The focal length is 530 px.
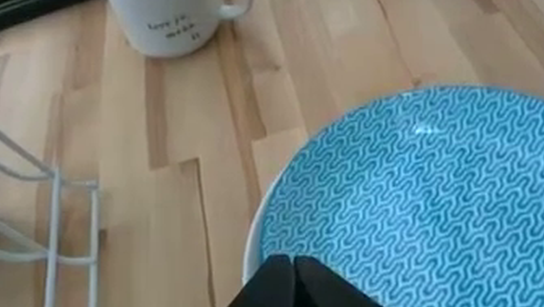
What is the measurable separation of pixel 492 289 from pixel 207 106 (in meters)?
0.269

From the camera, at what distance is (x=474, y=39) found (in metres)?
0.430

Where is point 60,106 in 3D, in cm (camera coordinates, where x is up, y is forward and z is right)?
(4.5, 50.1, -20.4)

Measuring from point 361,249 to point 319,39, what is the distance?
0.734 feet

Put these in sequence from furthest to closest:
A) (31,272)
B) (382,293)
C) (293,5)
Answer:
(293,5), (31,272), (382,293)

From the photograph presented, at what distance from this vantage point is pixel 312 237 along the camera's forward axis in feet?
1.059

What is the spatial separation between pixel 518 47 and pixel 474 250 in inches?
7.56

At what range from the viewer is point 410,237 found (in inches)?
12.33

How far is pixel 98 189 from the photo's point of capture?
0.424 m

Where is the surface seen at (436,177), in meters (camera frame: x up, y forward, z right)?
(-0.016, 0.333, 0.102)

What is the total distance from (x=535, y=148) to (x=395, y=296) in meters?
0.126

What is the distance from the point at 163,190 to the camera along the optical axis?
1.341 feet

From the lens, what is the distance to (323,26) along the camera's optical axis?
483mm

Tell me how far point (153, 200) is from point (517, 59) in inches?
11.65

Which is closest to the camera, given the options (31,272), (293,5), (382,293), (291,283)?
(291,283)

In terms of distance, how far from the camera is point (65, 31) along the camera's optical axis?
1.898 ft

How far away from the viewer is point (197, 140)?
43.3 centimetres

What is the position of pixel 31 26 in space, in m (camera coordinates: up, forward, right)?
(0.147, 0.603, -0.279)

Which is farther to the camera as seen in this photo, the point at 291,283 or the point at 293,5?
the point at 293,5

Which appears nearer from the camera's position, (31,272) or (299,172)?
(299,172)

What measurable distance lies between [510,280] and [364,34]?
0.251 metres

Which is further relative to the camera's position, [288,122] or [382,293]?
[288,122]

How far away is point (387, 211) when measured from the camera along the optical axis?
327mm
